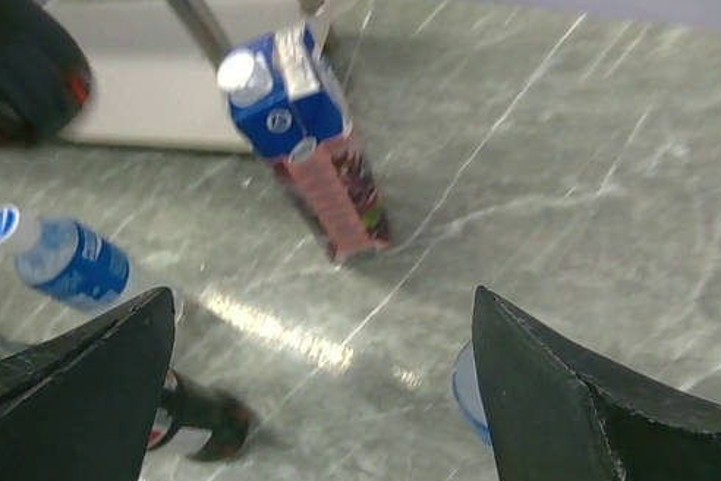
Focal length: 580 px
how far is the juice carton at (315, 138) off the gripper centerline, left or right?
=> left 1.3cm
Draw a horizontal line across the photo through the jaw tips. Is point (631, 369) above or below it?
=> below
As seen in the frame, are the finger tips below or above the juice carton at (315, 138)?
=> below
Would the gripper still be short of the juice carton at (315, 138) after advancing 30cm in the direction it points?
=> no
